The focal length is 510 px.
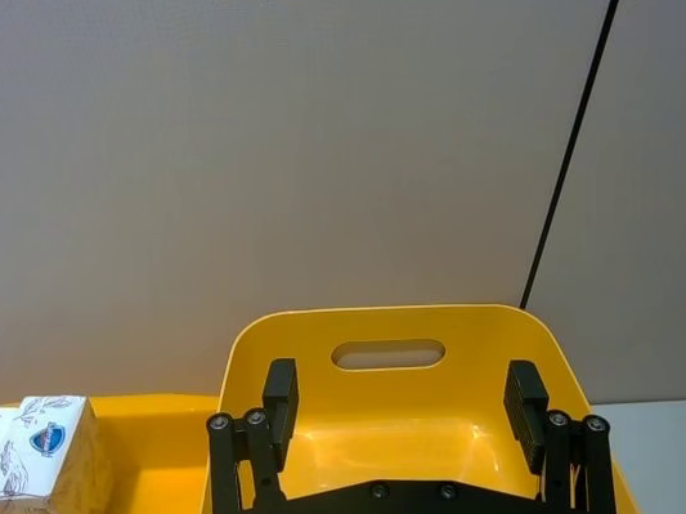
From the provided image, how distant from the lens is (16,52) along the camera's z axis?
229mm

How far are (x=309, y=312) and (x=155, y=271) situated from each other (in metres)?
0.097

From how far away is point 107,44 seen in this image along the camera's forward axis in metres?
0.228

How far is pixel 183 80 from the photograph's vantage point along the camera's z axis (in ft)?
0.781

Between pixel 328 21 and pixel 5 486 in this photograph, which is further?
pixel 5 486

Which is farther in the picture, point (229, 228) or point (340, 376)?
point (340, 376)

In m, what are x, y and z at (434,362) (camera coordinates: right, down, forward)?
(0.068, 0.079, 0.371)

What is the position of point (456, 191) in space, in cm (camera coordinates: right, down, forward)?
(6.3, -3.6, 27.9)

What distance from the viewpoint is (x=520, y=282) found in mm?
325

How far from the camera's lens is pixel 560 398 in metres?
0.298

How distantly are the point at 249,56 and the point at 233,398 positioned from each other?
0.188 metres

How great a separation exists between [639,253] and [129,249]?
0.311m

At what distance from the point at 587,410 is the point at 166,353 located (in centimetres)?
27.2

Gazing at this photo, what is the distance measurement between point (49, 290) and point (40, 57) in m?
0.145

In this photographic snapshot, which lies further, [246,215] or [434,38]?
[246,215]

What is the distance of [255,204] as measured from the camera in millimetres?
281

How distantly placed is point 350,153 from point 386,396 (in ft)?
0.657

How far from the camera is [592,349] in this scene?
1.210 ft

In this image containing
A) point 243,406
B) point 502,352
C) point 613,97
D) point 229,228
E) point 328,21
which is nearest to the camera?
point 328,21

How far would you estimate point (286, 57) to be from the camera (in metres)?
0.232

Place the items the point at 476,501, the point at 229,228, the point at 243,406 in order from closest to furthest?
the point at 476,501 < the point at 229,228 < the point at 243,406

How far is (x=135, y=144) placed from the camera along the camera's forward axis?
0.257 metres

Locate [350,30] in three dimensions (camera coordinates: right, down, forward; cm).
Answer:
(0.4, -10.0, 22.5)
